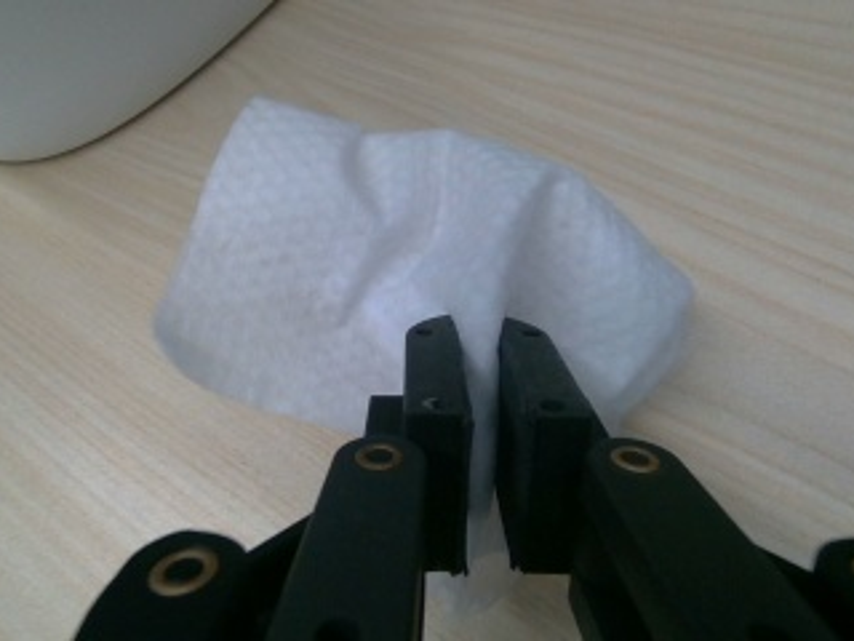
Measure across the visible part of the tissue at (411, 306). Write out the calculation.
True size ≈ 7.0 cm
Endpoints: (330, 426), (519, 150)
Apparent size = sqrt((519 - 330)^2 + (426 - 150)^2) = 335 px
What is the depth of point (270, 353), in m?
0.115
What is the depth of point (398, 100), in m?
0.166
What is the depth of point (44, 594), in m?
0.124
